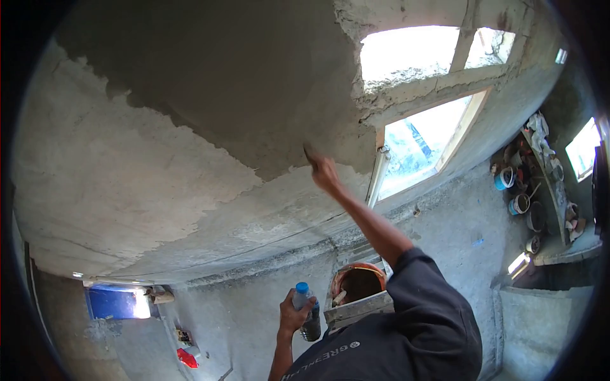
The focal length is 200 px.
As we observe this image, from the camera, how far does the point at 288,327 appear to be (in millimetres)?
395

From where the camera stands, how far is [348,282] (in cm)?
100.7

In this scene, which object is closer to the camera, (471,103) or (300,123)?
(300,123)

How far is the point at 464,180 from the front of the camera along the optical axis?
2.194 meters

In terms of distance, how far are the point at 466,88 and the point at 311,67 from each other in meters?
0.694

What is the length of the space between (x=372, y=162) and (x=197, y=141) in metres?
0.756

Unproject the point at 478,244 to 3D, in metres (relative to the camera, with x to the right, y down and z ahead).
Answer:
(2.416, 0.775, 1.896)

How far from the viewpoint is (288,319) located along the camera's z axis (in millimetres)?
405

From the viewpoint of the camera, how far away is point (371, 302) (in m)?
0.684

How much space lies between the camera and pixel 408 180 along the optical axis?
169.8cm

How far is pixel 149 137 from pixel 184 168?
7.13 inches

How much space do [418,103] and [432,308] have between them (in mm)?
661

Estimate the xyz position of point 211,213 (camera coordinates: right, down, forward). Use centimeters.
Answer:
(-44.5, 10.7, 81.7)

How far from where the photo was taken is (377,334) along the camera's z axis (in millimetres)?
268

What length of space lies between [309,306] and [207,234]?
0.832m

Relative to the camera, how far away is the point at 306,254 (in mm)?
2577

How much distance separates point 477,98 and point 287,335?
4.238 ft

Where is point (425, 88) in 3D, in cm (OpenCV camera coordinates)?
(40.0, -34.6, 51.2)

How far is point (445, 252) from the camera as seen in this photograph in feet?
6.657
